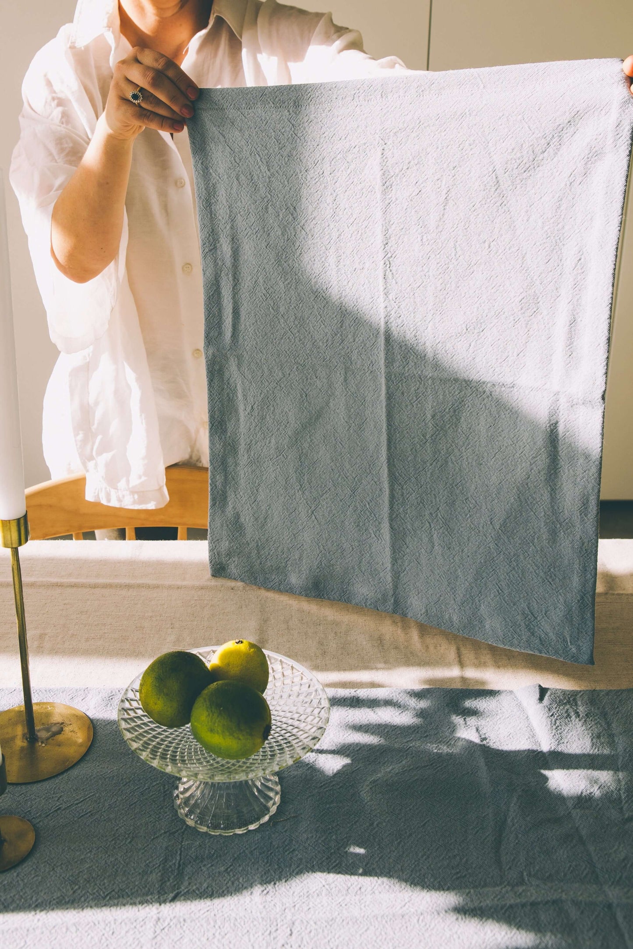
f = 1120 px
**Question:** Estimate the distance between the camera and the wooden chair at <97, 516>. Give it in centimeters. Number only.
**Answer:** 157

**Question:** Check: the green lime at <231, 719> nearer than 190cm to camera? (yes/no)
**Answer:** Yes

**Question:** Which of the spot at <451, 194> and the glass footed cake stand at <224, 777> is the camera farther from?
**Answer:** spot at <451, 194>

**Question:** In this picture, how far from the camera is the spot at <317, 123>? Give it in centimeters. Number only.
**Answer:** 123

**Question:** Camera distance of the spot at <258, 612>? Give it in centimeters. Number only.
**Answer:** 131

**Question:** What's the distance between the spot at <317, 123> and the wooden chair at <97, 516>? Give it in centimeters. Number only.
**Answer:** 64

